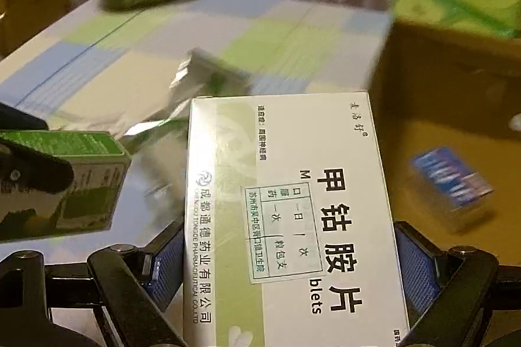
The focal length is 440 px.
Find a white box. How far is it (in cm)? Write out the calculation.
Position in the image: (291, 251)
Endpoints: (186, 223), (392, 226)
Apparent span = sqrt((392 - 186)**2 + (226 - 223)**2) = 206 px
Physical span ~ 6.2 cm
Depth = focal length * physical span / apparent span = 440 * 6.2 / 206 = 13.2 cm
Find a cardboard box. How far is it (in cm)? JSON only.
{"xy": [460, 92], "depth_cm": 48.1}
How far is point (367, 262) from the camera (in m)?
0.122
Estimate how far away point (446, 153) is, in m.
0.426
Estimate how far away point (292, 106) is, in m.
0.151
